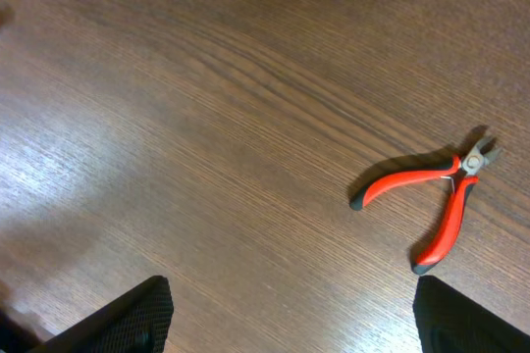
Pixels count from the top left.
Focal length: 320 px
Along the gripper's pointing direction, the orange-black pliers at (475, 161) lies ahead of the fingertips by 14 cm.
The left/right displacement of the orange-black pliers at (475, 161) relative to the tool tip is 13 cm right.
